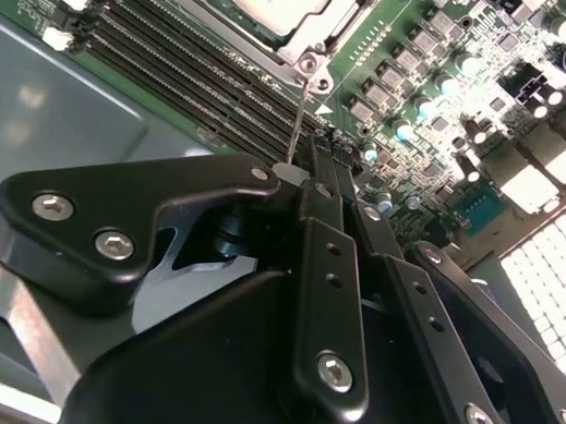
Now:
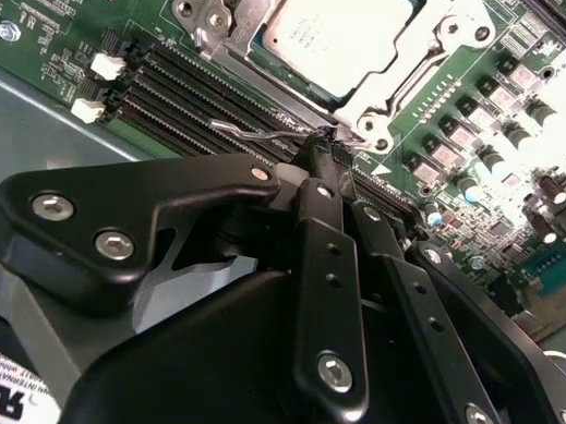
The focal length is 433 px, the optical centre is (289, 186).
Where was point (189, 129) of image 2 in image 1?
[150, 63]
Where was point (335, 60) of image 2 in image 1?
[277, 1]
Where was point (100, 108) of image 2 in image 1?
[69, 38]
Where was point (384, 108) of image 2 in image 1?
[322, 48]
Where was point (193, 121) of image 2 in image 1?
[154, 57]
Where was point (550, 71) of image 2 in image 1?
[468, 20]
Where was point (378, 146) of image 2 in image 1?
[320, 87]
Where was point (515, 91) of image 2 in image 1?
[439, 37]
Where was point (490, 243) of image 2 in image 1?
[424, 185]
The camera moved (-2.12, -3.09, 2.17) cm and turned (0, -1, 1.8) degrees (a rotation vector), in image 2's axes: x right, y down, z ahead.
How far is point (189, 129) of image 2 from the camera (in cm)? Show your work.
In image 1: (150, 63)
Lens distortion: small
Without the rotation = (150, 63) rotated by (0, 1, -1.8) degrees = (155, 68)
Disparity in y = 68 - 129 = -61 px
Pixels from centre = 68 - 186 = -118 px
Depth = (focal length * move down - pixels from centre * move ahead) / disparity = (433 * (-3.09) - (-118) * 2.17) / (-61) = (-1337.97 - (-256.06)) / (-61) = -1081.91 / (-61) = 17.7 cm
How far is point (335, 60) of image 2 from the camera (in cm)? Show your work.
In image 1: (277, 1)
Lens distortion: small
Without the rotation = (277, 1) rotated by (0, 1, -1.8) degrees = (279, 1)
Disparity in y = 1 - 60 = -59 px
Pixels from centre = 1 - 186 = -185 px
Depth = (focal length * move down - pixels from centre * move ahead) / disparity = (433 * (-3.09) - (-185) * 2.17) / (-59) = (-1337.97 - (-401.45)) / (-59) = -936.52 / (-59) = 15.9 cm
